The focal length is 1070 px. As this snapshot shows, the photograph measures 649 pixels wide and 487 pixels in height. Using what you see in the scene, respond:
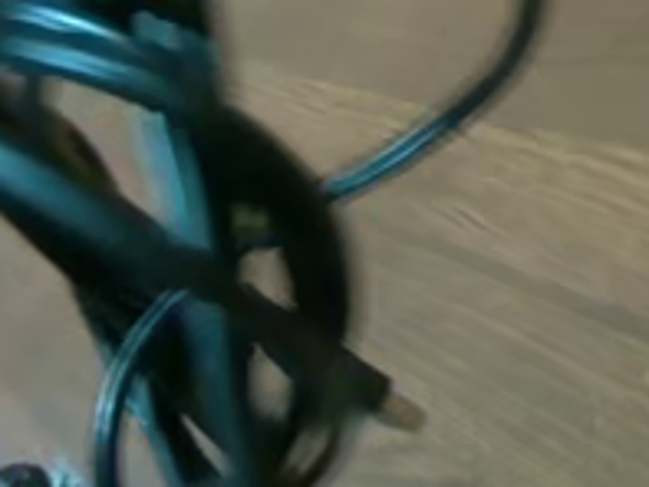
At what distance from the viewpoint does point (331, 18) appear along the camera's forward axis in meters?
0.77

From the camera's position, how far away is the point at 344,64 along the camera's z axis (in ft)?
2.38

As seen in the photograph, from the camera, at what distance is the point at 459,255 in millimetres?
542

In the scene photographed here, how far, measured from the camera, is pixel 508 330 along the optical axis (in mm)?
492

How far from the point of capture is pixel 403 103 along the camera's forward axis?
2.136 feet

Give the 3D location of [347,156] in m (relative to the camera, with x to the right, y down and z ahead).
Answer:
(0.016, -0.053, 0.663)

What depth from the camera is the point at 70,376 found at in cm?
76.4

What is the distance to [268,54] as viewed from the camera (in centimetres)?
81.3

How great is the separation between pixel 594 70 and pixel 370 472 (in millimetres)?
226

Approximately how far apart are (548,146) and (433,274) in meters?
0.09

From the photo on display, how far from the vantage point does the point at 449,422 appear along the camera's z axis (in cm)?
49.0

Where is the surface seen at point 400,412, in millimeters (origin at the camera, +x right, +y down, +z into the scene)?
(37, 78, 513)

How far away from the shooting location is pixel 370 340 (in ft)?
1.83

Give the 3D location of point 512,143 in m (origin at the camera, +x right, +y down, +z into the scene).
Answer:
(0.098, -0.052, 0.557)
